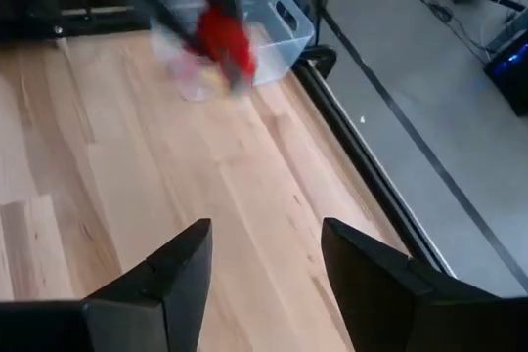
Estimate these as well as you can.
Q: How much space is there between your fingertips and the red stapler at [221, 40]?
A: approx. 92 mm
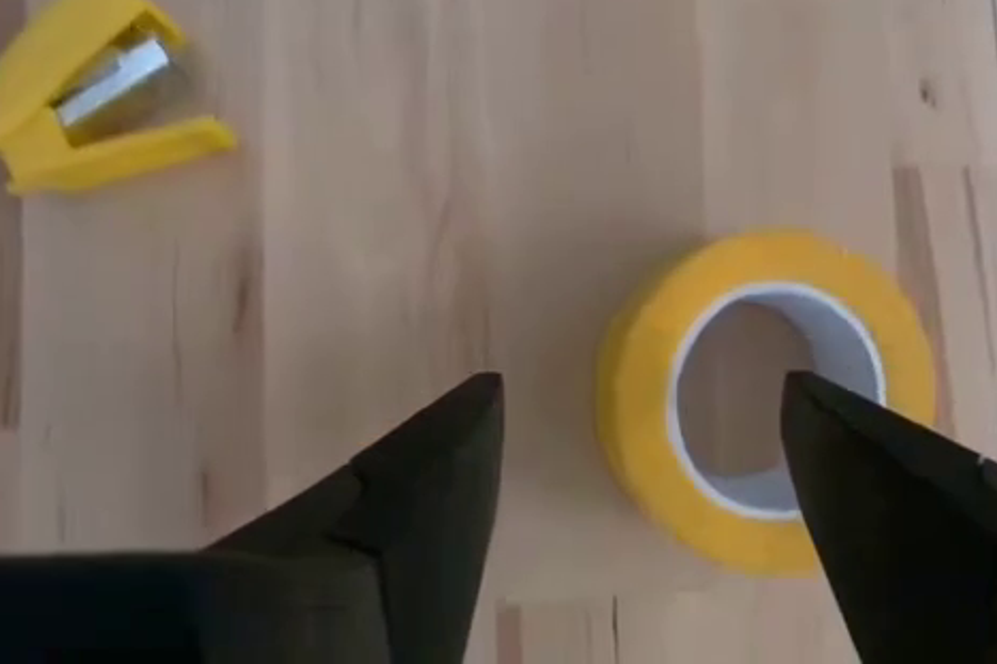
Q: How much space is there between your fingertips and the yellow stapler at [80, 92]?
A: approx. 113 mm
